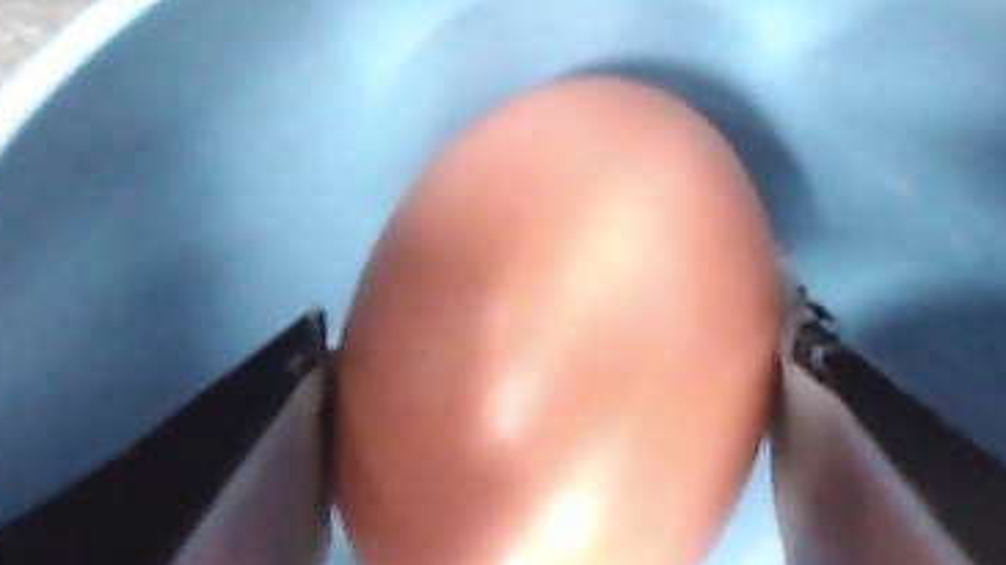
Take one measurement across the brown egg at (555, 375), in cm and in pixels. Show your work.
True size ≈ 4.0 cm
Opposite edges: (355, 295), (752, 454)
Size in the image = √((752 − 355)² + (454 − 295)²) = 428 px
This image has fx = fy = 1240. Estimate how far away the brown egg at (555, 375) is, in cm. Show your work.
Depth = focal length × true size / size in the image = 1240 × 4.0 / 428 = 11.6 cm
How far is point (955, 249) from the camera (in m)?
0.131
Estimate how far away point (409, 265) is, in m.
0.116
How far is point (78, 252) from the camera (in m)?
0.104
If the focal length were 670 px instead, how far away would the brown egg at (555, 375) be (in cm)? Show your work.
Depth = focal length × true size / size in the image = 670 × 4.0 / 428 = 6.3 cm
